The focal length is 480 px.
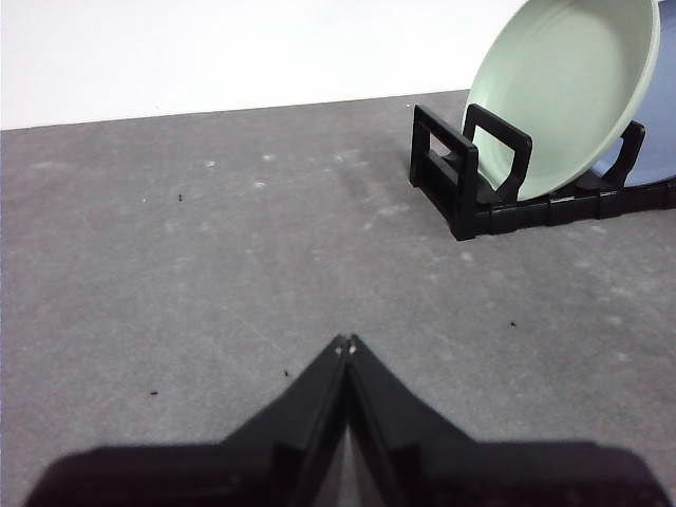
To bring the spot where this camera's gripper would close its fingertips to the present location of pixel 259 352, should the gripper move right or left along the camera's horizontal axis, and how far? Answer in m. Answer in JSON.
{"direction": "left", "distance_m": 0.052}

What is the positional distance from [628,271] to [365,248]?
0.19m

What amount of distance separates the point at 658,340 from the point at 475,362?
0.374 ft

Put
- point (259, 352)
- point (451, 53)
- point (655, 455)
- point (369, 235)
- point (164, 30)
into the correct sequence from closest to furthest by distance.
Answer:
point (655, 455) → point (259, 352) → point (369, 235) → point (164, 30) → point (451, 53)

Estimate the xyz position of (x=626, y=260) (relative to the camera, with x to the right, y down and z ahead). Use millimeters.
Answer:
(211, 5, 363)

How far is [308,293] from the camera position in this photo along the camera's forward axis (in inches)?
13.22

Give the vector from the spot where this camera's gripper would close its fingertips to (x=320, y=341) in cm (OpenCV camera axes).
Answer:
(-1.6, 2.7, 16.2)

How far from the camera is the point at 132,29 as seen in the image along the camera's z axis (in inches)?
23.79

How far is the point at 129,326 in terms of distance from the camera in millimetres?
309

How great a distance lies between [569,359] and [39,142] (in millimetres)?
620

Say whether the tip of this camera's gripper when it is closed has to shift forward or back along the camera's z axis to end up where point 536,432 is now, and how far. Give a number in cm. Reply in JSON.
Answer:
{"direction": "forward", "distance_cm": 10.6}

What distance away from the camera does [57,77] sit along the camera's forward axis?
609 millimetres

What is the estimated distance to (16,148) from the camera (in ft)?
1.87

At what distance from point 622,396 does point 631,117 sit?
19.1 centimetres

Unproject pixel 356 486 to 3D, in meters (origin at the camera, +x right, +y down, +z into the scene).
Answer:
(0.005, 0.104, 0.215)

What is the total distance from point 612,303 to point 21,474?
35.0 centimetres

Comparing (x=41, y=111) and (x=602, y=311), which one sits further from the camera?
(x=41, y=111)

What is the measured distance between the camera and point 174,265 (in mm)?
364

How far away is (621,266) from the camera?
355mm

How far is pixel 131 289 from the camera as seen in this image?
0.34 meters

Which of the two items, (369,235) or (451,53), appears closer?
(369,235)

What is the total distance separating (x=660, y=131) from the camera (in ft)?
1.37

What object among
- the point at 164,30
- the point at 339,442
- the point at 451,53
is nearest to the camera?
the point at 339,442

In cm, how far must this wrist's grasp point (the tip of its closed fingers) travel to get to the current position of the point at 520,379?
17.1

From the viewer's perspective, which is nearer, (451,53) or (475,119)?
(475,119)

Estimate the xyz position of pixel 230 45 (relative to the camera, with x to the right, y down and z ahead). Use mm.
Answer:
(-154, -279, 644)

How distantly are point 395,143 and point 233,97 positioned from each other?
0.26 meters
